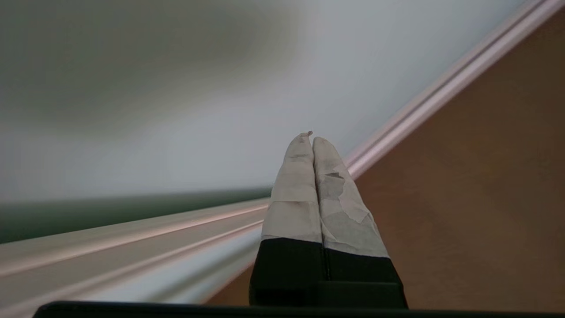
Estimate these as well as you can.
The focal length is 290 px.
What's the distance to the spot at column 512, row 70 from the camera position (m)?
0.733 m from the camera.

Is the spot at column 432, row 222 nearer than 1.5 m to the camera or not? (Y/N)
Y.

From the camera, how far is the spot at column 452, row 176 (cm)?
About 73.4 cm.

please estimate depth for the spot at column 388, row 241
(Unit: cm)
I'd estimate 76.0 cm.

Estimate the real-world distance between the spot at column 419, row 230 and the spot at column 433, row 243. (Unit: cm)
About 4.4 cm apart.

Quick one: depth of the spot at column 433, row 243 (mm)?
That's 731 mm.

